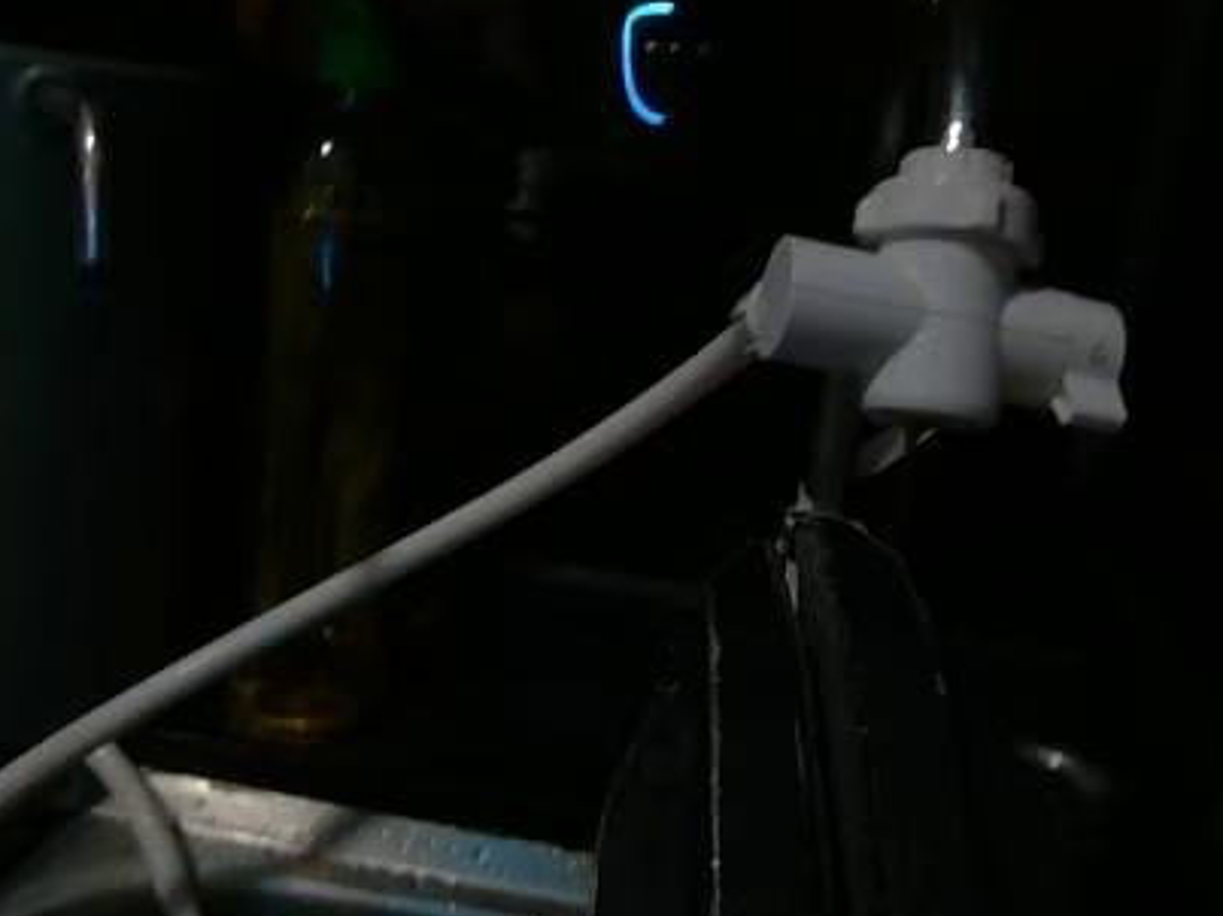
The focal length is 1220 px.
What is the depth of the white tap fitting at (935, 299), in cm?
26.4
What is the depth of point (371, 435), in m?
0.433
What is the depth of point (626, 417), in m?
0.339
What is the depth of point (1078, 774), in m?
0.484
